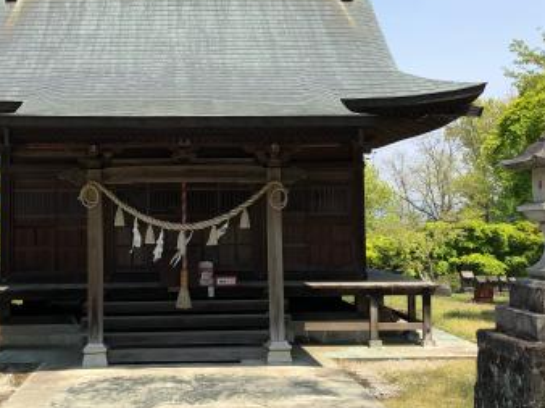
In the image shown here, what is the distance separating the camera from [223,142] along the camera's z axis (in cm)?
1031

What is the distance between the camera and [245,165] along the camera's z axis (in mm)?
10758

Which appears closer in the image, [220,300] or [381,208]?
[220,300]

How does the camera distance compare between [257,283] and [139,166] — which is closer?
[139,166]

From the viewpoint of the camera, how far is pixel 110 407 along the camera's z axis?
815 centimetres

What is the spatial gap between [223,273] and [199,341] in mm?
1689

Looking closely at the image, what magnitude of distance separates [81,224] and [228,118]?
4387 millimetres

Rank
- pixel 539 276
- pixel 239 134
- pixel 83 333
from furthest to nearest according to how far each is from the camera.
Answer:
pixel 83 333
pixel 239 134
pixel 539 276

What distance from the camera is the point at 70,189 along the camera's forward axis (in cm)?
1240

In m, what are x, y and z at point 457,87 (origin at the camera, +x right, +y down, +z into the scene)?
(2.84, -1.81, 10.98)

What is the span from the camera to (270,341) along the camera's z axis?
1098cm

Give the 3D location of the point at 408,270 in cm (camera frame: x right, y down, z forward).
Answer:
(423, 206, 2229)

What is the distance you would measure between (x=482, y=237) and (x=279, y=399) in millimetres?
15436

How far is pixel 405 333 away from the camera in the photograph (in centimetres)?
1369

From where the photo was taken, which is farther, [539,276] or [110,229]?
[110,229]

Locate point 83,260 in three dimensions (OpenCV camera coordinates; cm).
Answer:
(-352, 105, 1248)

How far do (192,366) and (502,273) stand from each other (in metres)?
13.9

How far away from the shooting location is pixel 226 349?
11443mm

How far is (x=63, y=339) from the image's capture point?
12.4m

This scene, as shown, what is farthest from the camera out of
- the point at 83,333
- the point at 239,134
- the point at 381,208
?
the point at 381,208

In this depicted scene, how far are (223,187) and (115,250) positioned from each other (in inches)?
91.9

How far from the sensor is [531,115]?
1491 centimetres

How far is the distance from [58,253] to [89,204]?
2.85 meters
